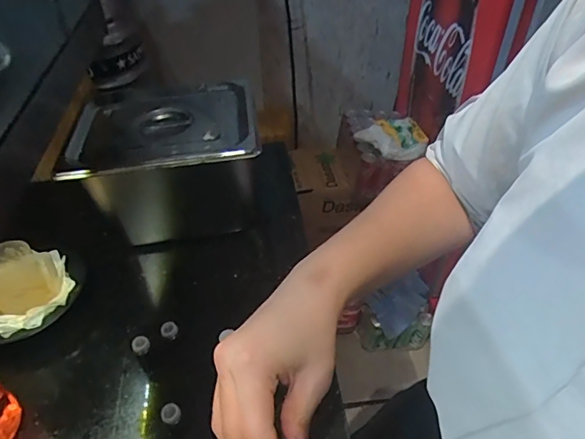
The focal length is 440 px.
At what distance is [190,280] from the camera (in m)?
0.765

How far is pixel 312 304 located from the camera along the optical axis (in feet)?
1.051

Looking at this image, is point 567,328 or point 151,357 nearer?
point 567,328

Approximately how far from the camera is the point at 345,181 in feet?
4.964

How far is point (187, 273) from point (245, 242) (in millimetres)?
120

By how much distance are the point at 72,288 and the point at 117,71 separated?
0.563 metres

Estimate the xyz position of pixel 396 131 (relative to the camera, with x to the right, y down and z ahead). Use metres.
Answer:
(0.324, -0.275, 1.373)

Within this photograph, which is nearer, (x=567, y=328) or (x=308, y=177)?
(x=567, y=328)

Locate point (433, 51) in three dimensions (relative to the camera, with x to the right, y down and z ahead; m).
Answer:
(0.418, -0.497, 1.306)

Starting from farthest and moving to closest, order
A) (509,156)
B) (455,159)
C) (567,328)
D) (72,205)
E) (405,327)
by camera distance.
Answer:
(405,327) → (72,205) → (455,159) → (509,156) → (567,328)

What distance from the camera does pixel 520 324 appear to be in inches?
10.28

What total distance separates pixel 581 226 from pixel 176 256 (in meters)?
0.688

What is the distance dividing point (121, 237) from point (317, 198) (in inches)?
31.51

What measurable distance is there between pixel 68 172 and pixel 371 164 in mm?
934

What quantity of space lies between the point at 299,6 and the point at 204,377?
1.345 meters

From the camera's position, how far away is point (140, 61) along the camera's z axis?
111.0cm

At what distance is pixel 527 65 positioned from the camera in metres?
0.325

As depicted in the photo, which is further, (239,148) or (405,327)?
(405,327)

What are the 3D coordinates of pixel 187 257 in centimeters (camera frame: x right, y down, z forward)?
(-19.2, 7.0, 80.1)

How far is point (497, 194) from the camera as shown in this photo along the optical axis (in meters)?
0.383

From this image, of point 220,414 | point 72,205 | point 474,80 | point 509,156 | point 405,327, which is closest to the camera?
point 220,414

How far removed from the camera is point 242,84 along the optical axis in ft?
2.725

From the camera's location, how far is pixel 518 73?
0.337m
